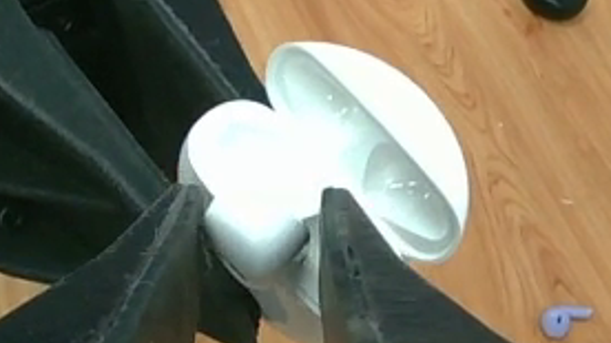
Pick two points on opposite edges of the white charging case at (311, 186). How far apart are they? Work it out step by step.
Actual span ≈ 4.5 cm
Edge pixels: (217, 251), (433, 105)
Span in pixels = √((433 - 217)² + (251 - 105)²) = 261 px
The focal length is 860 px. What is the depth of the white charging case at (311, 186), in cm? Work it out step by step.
Depth = focal length × actual span / span in pixels = 860 × 4.5 / 261 = 14.8 cm
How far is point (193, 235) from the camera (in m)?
0.135
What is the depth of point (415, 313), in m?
0.091
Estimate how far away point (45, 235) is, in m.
0.196
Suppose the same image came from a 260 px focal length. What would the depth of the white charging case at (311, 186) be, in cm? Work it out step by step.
Depth = focal length × actual span / span in pixels = 260 × 4.5 / 261 = 4.5 cm
